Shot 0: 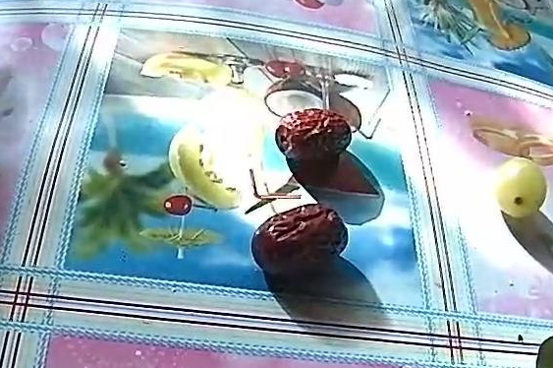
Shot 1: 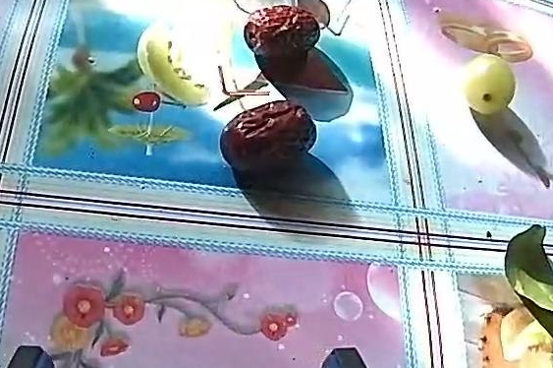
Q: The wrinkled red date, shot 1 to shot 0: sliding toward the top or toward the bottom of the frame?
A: Toward the bottom
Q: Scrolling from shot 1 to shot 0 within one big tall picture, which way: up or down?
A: Up
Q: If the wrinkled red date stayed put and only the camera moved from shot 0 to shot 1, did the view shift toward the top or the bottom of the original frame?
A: The bottom
